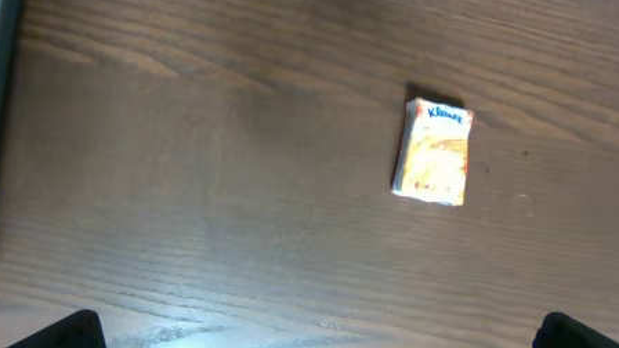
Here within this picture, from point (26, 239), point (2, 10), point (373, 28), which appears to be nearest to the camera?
point (2, 10)

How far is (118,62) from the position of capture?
13.37 inches

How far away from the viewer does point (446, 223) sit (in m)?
0.36

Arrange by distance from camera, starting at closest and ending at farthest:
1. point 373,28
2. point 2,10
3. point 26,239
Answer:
point 2,10 → point 26,239 → point 373,28

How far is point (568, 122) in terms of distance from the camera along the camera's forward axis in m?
0.38

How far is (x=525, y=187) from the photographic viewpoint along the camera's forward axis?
14.64 inches

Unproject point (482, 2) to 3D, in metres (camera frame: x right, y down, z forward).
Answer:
(0.148, -0.146, 0.378)

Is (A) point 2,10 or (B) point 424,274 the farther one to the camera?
(B) point 424,274

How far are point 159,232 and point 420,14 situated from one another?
0.27m

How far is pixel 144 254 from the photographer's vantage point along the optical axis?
0.33 meters

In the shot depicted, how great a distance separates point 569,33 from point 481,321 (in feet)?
0.85

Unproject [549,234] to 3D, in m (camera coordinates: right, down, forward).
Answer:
(0.202, 0.051, 0.372)

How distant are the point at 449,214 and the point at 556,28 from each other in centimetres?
19.1

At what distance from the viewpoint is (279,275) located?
0.34 metres

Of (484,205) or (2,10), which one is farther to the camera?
(484,205)

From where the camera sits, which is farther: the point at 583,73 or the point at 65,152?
the point at 583,73

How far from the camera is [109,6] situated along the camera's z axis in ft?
1.12

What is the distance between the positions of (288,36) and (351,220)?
15.3 centimetres

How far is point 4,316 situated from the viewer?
0.32 metres

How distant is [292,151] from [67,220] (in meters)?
0.17

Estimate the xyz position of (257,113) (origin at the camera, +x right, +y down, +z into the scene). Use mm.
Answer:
(-40, -46, 349)

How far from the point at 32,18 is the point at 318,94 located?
0.22m

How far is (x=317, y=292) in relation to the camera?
346mm
